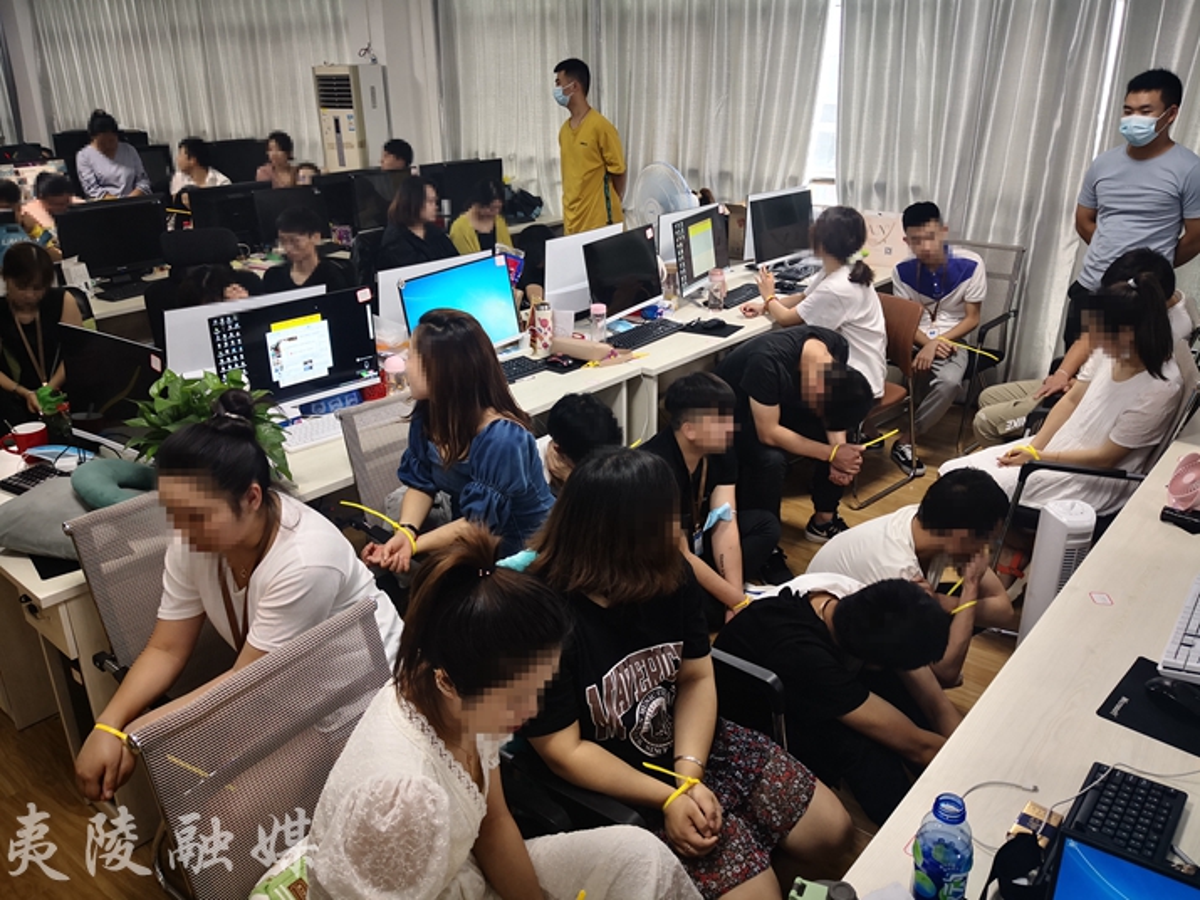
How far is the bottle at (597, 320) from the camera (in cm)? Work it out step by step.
Endpoints: (598, 303), (598, 342)
Actual size: about 16.0 cm
Apparent size = 342 - 303 = 39 px
Focal length: about 940 px
Distance from the camera = focal length * actual size / apparent size = 940 * 16.0 / 39 = 385.6 cm
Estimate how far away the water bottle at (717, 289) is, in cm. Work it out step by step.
Endpoints: (718, 267), (716, 310)
Actual size: about 18.6 cm
Apparent size = sqrt((718 - 716)^2 + (310 - 267)^2) = 43 px
Distance from the camera = focal length * actual size / apparent size = 940 * 18.6 / 43 = 406.6 cm
